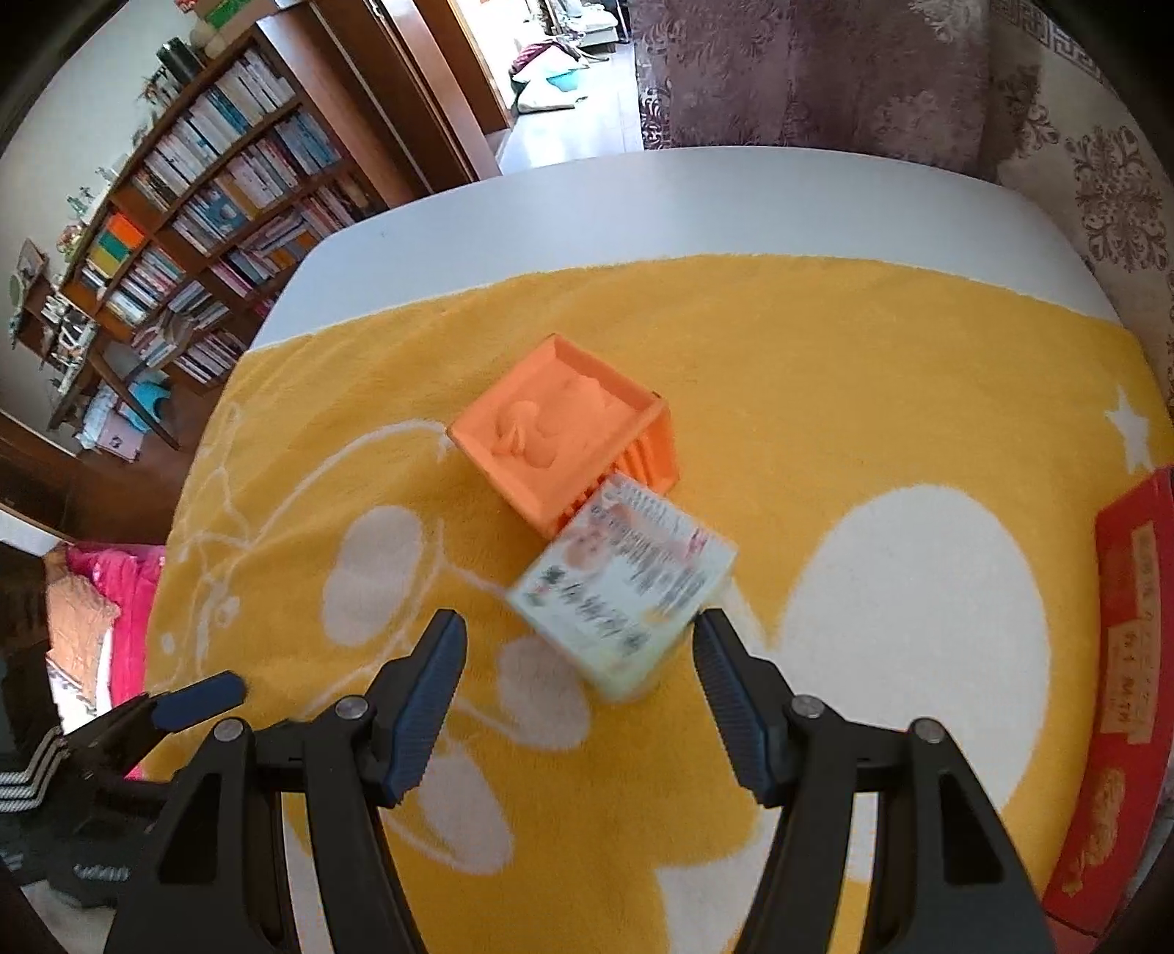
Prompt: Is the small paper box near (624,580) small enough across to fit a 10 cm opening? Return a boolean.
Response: true

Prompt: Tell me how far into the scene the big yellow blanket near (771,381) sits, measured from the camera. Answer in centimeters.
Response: 17.8 cm

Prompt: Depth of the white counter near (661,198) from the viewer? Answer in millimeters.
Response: 253 mm

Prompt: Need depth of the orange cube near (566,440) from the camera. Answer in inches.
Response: 5.3 in

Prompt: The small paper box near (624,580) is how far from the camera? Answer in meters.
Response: 0.118 m

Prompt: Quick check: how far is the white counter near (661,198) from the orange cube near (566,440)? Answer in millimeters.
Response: 231 mm

